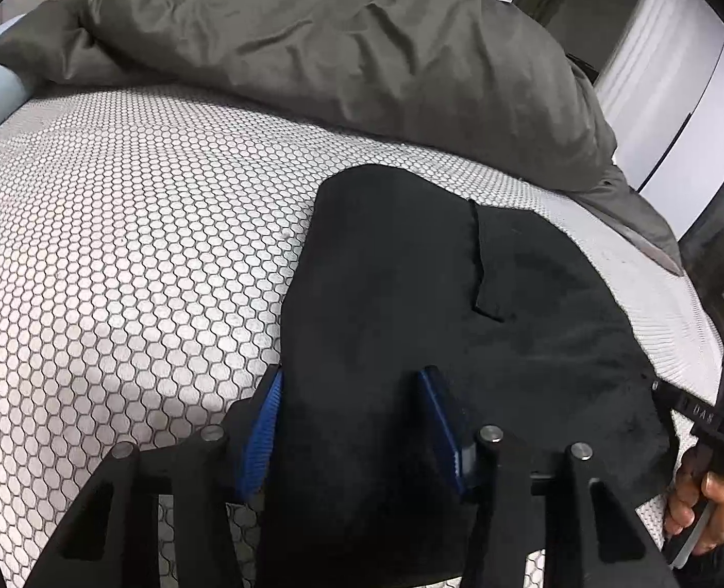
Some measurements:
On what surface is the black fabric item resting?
A white surface with a honeycomb pattern

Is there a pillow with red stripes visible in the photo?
No, there is no pillow with red stripes visible.

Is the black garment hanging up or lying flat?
The black garment is lying flat.

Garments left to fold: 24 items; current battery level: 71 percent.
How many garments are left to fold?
24 items

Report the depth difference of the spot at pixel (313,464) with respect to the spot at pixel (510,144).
about -12 inches

